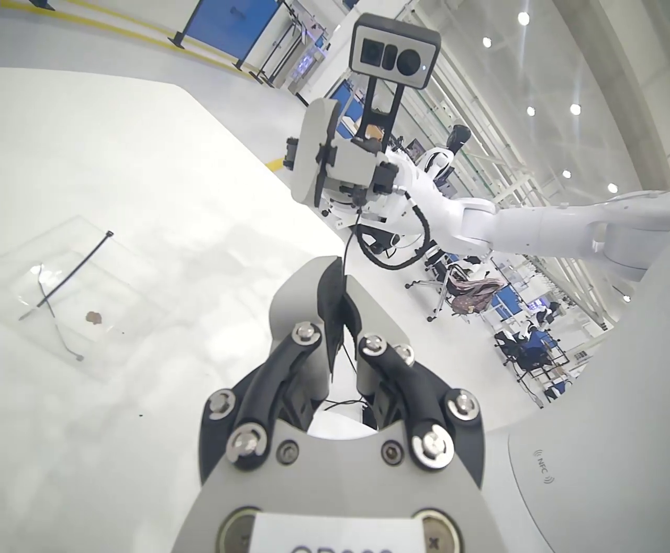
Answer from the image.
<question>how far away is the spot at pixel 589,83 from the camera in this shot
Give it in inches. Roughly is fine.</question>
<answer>~130 in</answer>
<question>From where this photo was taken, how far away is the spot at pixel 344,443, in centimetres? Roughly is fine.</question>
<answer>~6 cm</answer>
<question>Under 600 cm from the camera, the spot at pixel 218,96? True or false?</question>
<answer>true</answer>
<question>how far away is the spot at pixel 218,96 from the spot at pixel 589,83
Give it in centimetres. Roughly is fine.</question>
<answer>~518 cm</answer>
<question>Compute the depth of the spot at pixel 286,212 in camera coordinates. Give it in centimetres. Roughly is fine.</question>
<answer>~60 cm</answer>
